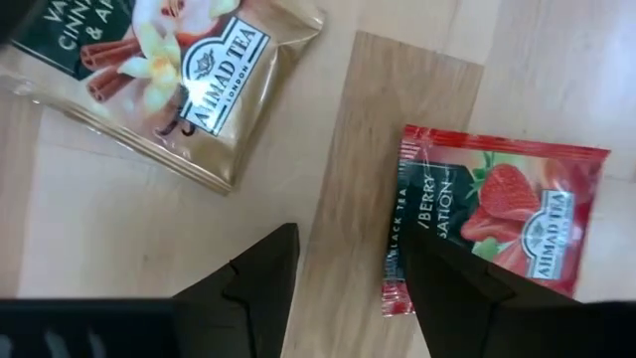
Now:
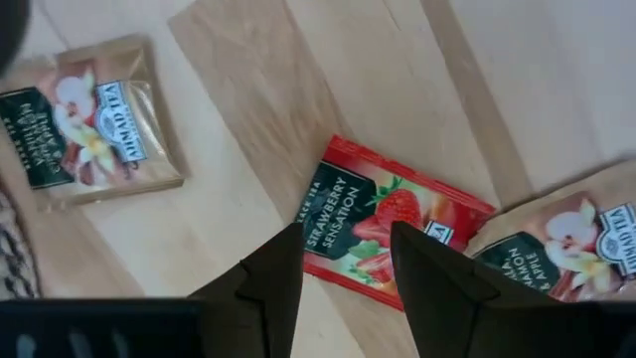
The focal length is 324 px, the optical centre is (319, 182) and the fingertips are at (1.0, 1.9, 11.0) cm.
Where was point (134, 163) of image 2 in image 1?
[191, 127]
